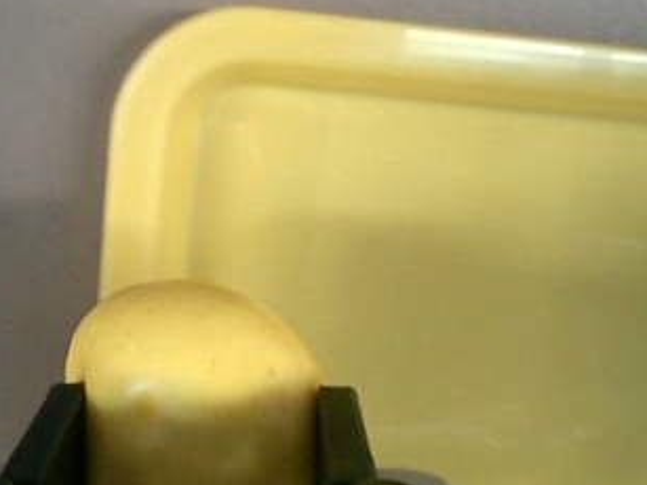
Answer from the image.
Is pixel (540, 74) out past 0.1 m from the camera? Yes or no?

Yes

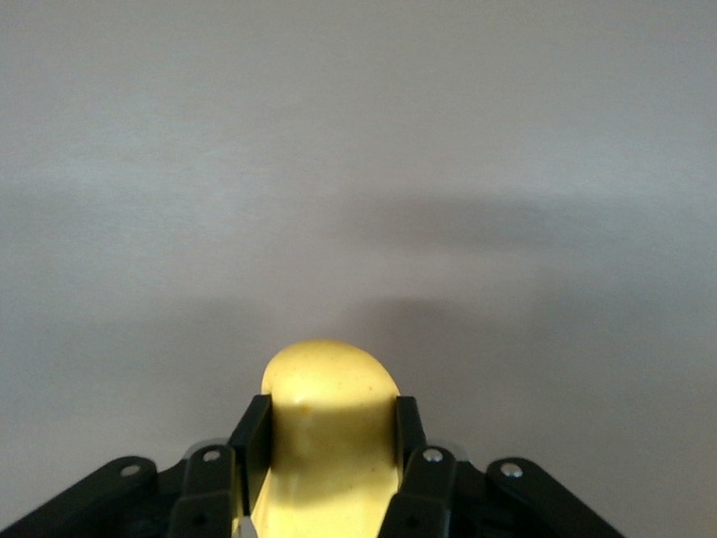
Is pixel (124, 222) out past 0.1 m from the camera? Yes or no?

Yes

